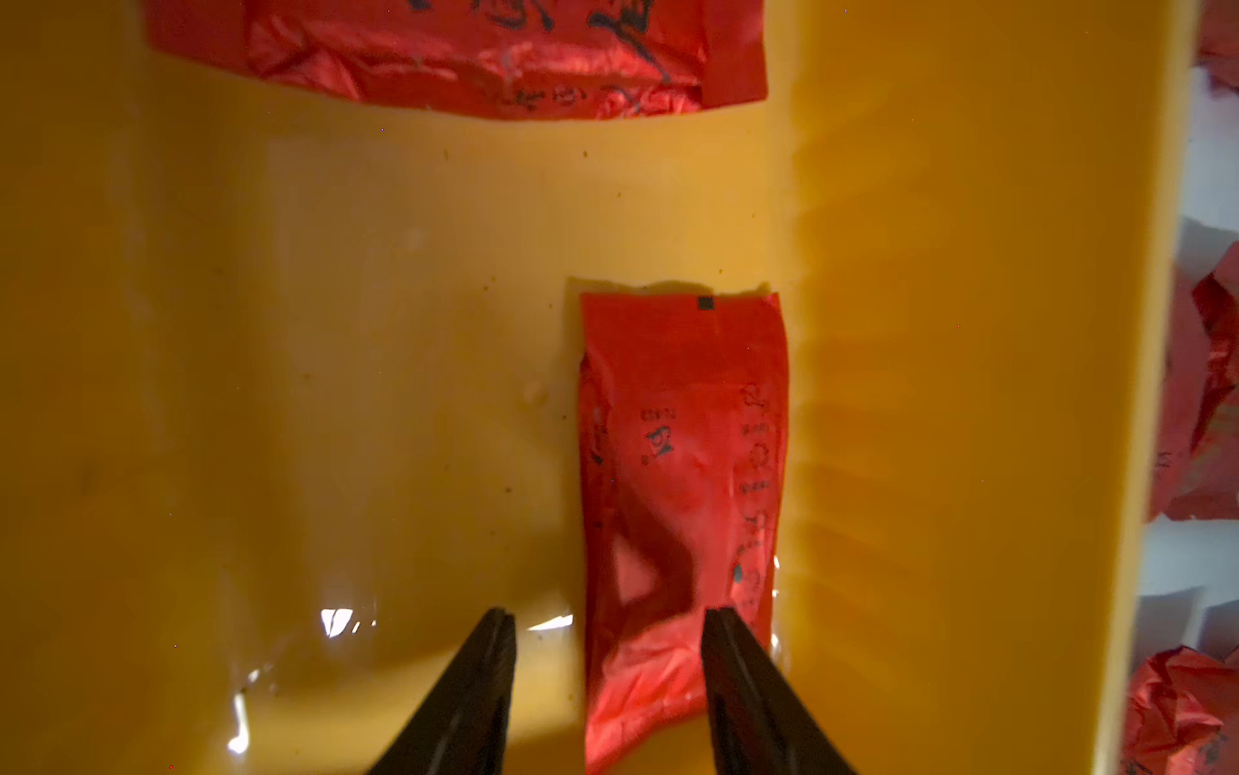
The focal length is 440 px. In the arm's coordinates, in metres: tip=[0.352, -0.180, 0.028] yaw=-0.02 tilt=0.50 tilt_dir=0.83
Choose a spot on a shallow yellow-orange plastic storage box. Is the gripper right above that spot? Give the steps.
Shallow yellow-orange plastic storage box: pixel (294, 272)
Going straight down, the gripper lands at: (612, 624)
Offset right in the image ≈ -0.058 m
Offset up in the image ≈ 0.071 m
Image right, in the arm's axes = (cos(yaw), sin(yaw)) = (cos(-0.02), sin(-0.02)) = (1.000, -0.020)
Image up, in the arm's axes = (-sin(yaw), cos(yaw)) = (0.020, 1.000)
Move = offset right · image right + offset up · image up = -0.058 · (1.000, -0.020) + 0.071 · (0.020, 1.000) = (-0.057, 0.072) m
Goal = tip + move = (0.352, -0.180) + (-0.057, 0.072) = (0.295, -0.108) m
Distance to move = √((-0.057)² + 0.072²) = 0.092 m
Lined up (within 0.02 m)? 0.092 ≥ 0.02, so no
